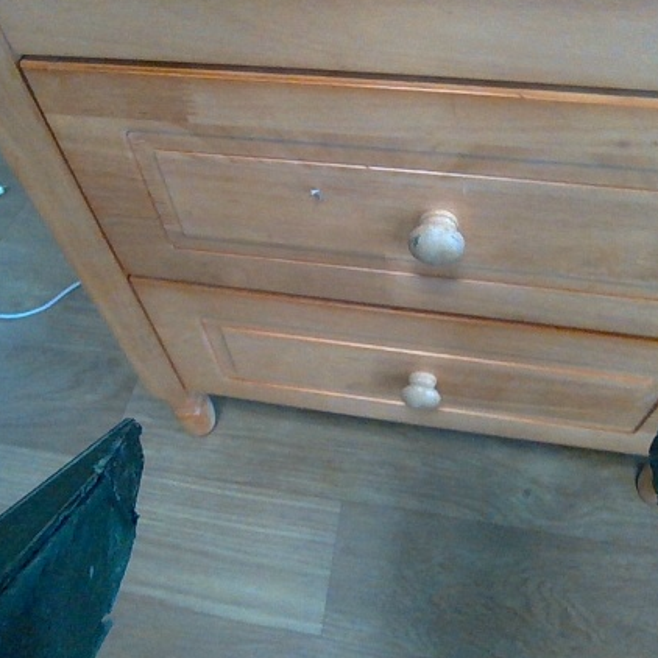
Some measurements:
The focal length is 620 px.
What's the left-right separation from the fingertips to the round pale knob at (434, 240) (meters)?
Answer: 0.036m to the right
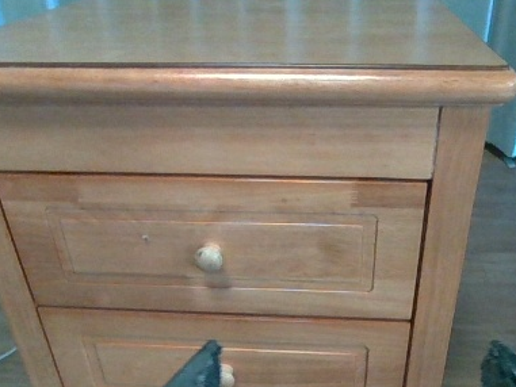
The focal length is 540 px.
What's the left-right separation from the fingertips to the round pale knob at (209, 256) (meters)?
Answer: 0.086m to the left
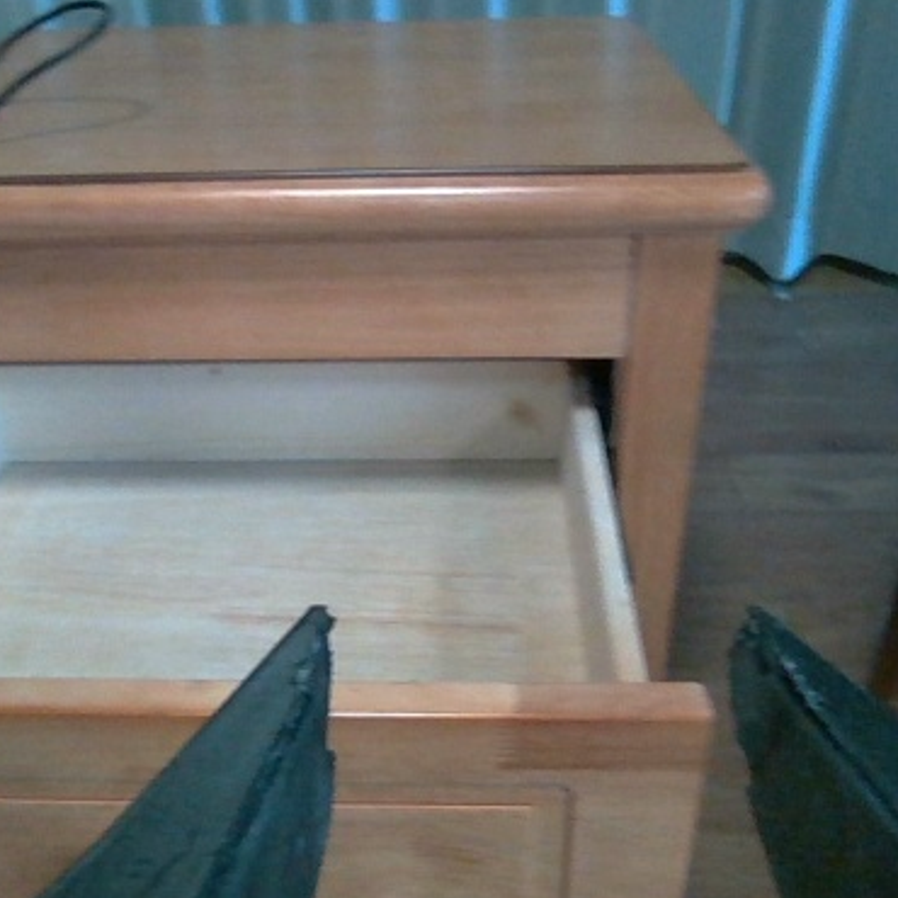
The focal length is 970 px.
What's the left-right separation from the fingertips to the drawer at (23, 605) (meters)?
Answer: 0.212m to the left
